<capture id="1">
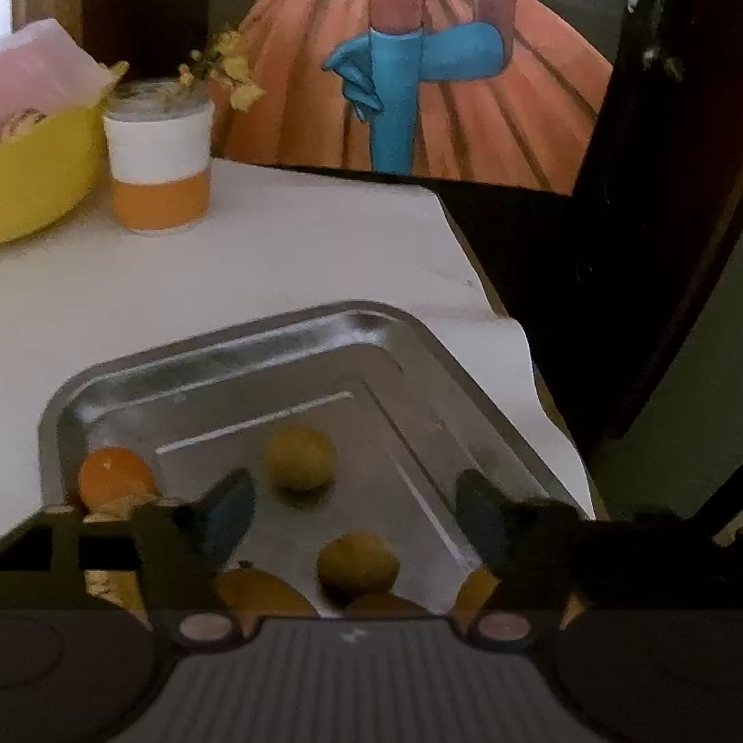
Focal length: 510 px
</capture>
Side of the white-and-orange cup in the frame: left.
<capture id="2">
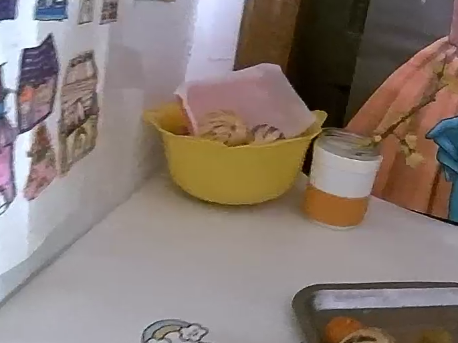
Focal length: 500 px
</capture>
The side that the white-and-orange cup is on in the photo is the right.
